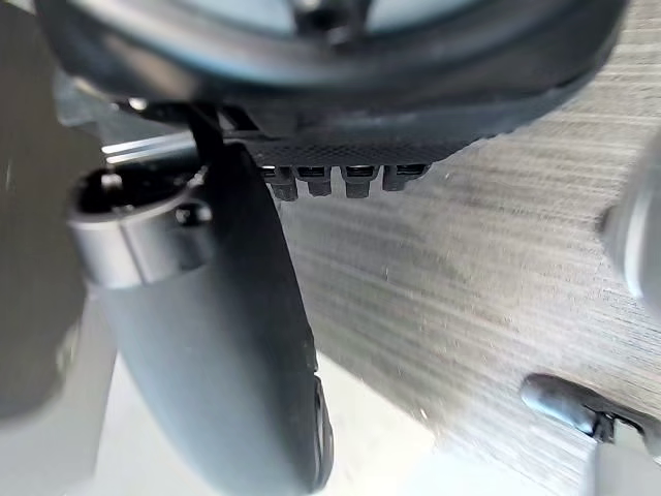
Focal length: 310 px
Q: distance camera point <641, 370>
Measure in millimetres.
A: about 474 millimeters
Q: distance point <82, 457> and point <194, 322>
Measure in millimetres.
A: about 201 millimeters
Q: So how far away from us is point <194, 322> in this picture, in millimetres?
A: about 52 millimeters
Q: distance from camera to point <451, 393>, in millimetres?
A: about 649 millimeters
